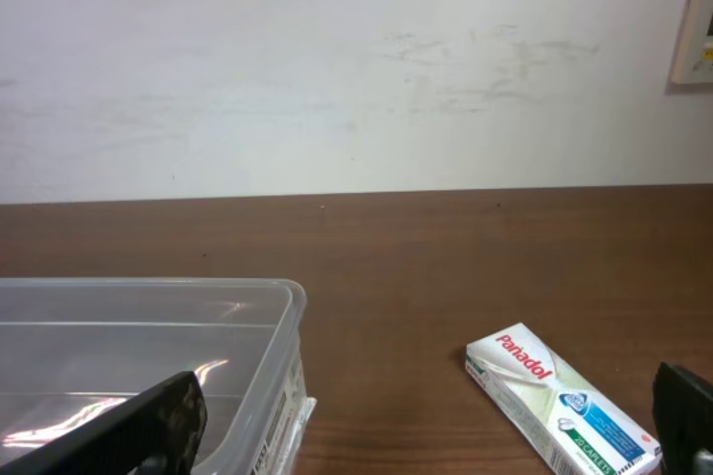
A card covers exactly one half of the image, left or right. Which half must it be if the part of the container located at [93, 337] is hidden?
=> left
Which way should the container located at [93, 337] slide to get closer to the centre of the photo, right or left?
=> right
